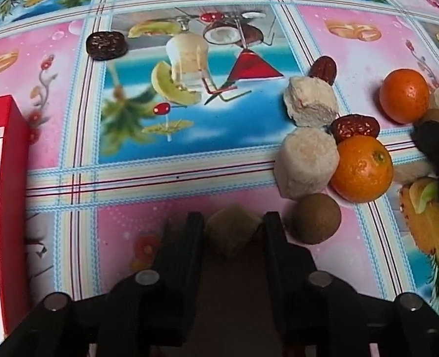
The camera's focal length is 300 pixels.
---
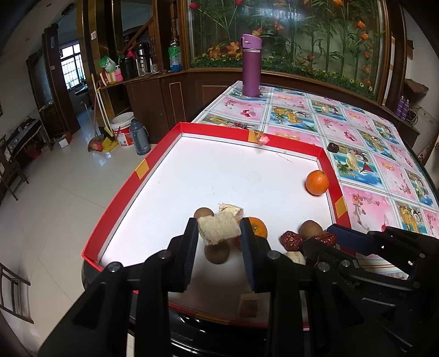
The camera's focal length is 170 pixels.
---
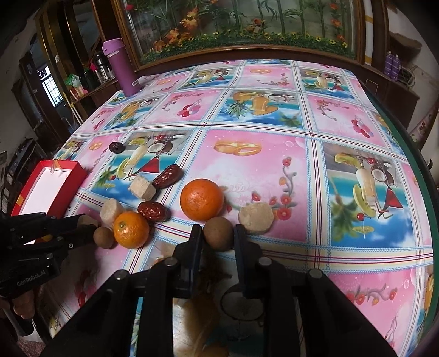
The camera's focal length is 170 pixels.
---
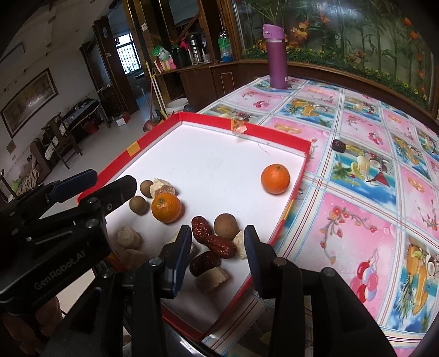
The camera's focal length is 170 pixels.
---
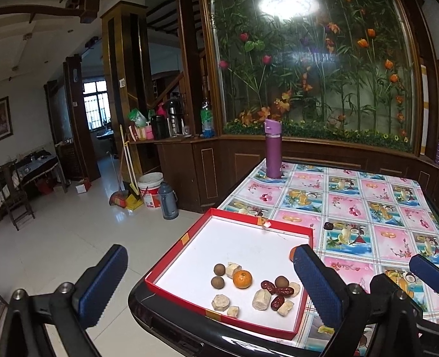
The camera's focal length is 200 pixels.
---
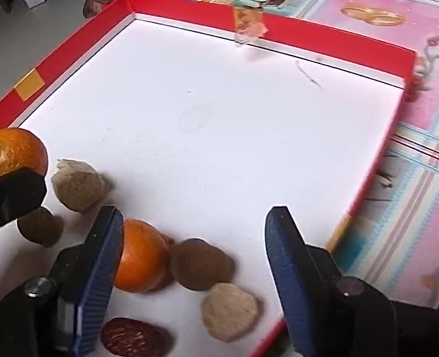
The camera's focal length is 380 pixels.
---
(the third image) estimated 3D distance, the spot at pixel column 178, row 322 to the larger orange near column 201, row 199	10 cm
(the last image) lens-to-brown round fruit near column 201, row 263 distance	16 cm
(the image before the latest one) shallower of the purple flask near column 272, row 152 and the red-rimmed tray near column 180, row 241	the red-rimmed tray
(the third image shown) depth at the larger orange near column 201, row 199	12 cm
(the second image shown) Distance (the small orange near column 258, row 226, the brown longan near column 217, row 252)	4 cm
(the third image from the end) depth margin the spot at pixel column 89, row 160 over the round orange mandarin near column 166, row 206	188 cm
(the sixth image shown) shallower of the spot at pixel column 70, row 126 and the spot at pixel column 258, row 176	the spot at pixel column 258, row 176
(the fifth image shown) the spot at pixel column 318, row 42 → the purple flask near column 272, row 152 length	117 cm
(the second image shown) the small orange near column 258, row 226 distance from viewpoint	14 cm
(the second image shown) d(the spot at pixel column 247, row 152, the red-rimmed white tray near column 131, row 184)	18 cm
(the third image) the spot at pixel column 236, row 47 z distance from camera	84 cm
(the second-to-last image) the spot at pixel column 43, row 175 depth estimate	269 cm
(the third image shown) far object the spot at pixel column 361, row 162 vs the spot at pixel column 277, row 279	the spot at pixel column 361, row 162
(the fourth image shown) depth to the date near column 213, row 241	14 cm
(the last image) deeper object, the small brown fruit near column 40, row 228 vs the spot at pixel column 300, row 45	the spot at pixel column 300, row 45
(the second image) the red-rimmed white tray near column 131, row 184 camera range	19 cm
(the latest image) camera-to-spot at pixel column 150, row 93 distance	26 cm
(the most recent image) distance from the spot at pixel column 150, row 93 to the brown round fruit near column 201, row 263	15 cm
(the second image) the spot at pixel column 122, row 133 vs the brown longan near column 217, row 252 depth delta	140 cm
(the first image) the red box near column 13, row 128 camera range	12 cm
